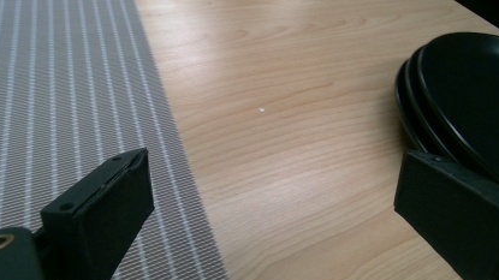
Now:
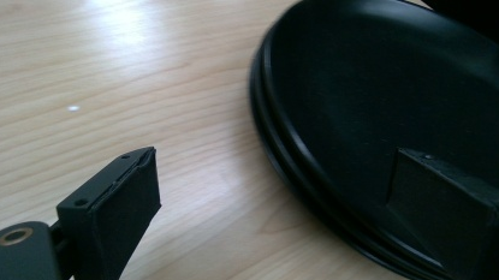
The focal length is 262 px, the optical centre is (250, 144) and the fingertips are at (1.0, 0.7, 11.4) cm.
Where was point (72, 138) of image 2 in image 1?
[266, 131]
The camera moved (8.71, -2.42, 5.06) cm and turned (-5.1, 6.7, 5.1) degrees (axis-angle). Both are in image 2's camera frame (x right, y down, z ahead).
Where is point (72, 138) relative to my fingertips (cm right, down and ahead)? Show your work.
Same point in image 1: (266, 131)
Lens distortion: small
Corrected for the turn = (266, 131) rotated by (5.1, -6.7, -5.1) degrees = (233, 107)
Parallax in x = 233 - 72 = 161 px
Pixels from centre = 233 - 250 = -17 px
Depth = (focal length * move right - pixels from centre * move ahead) / parallax = (262 * 8.71 - (-17) * 5.06) / 161 = (2282.02 - (-86.02)) / 161 = 2368.04 / 161 = 14.7 cm
Right of the camera = (x - centre x) * depth / focal length = (72 - 250) * 14.7 / 262 = -10.0 cm
Down from the camera = (y - centre y) * depth / focal length = (138 - 144) * 14.7 / 262 = -0.3 cm
Offset = (right, down, depth) - fingertips = (-10.0, -0.3, 14.7) - (1.0, 0.7, 11.4) = (-11.0, -1.0, 3.3) cm
Between the fingers? no
